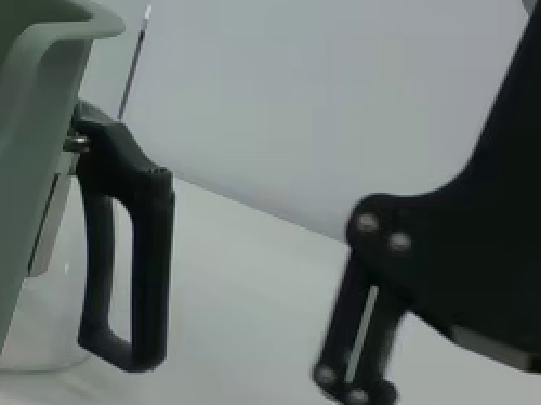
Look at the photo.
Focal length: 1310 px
In a horizontally flipped print of this photo, which half, right or left, should you tell a friend to check for the black handle?
Answer: right
Which side should I shove the black handle from, left or right, so it slides out of the frame across the closer side edge?
Answer: right
